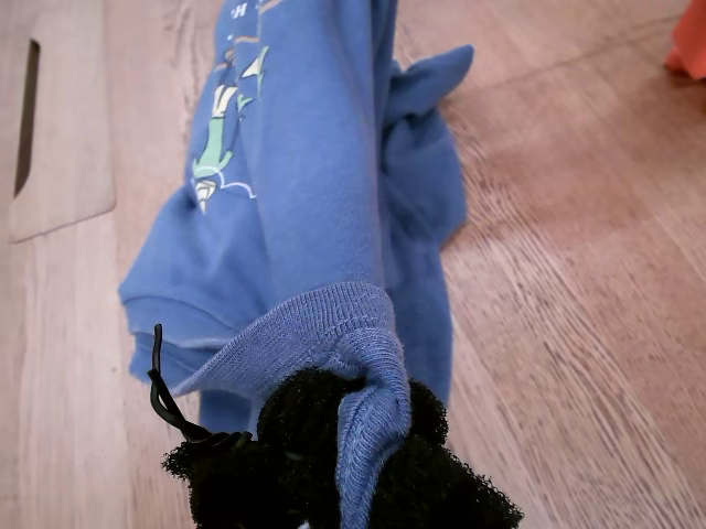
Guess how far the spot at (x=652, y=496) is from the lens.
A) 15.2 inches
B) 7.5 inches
B
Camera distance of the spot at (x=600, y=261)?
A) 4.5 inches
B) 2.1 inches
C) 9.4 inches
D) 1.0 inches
C
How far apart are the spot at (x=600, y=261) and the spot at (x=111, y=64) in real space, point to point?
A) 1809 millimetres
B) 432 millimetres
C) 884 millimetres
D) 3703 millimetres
B
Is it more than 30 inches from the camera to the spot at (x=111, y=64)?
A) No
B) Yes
A
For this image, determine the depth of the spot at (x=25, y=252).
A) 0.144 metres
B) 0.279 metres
B
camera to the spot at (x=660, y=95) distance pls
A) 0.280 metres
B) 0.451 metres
A
